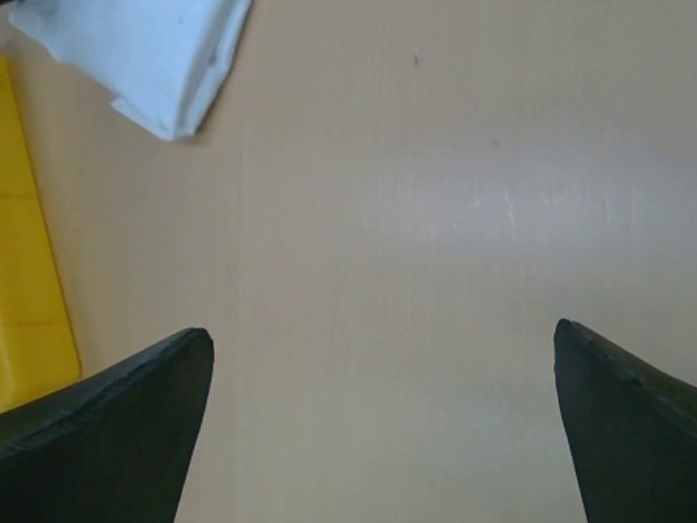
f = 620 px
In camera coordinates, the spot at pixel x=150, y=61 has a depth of 0.451 m.
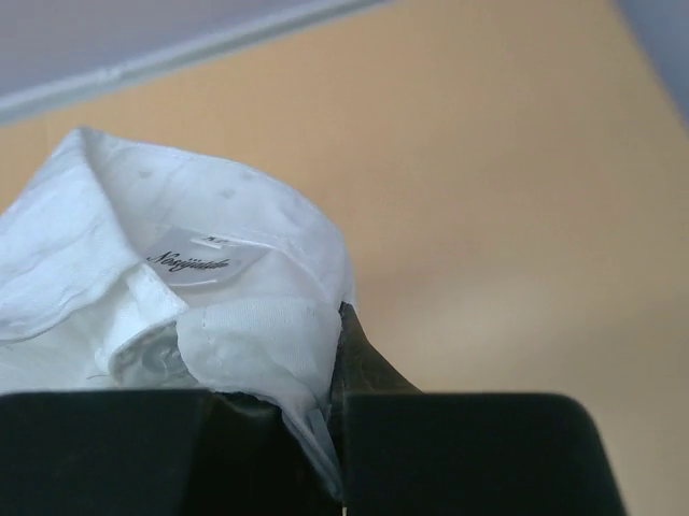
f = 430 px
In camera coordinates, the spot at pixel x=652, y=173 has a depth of 0.372 m.
